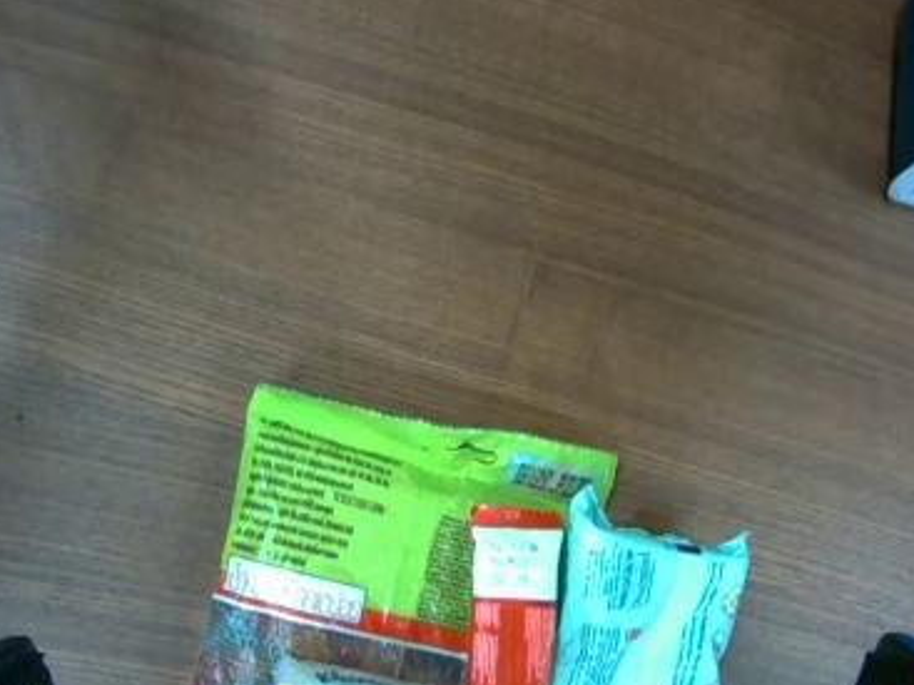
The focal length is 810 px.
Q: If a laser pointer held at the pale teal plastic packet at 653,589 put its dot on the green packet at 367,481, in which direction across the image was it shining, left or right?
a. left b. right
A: a
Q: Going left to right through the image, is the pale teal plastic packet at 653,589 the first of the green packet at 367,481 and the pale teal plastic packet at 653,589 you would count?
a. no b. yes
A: a
